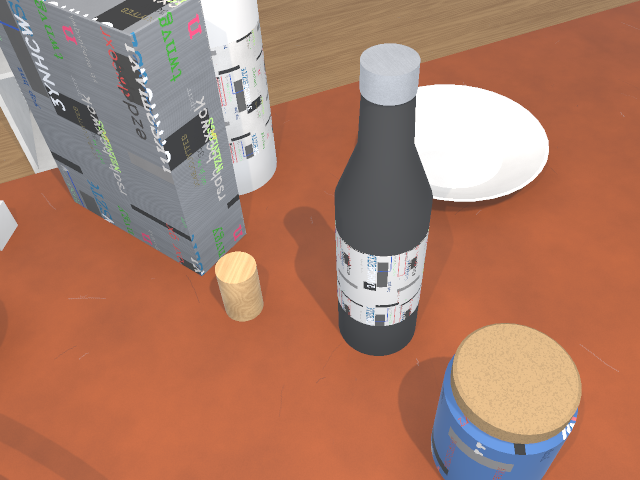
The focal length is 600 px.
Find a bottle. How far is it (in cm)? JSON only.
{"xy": [382, 209], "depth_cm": 34.2}
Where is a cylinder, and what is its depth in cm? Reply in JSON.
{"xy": [239, 286], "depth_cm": 44.4}
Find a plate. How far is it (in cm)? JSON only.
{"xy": [476, 142], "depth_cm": 60.6}
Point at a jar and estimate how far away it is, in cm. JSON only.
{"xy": [504, 405], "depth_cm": 31.1}
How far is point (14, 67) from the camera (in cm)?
46.4
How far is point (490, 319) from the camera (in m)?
0.469
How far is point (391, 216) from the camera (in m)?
0.344
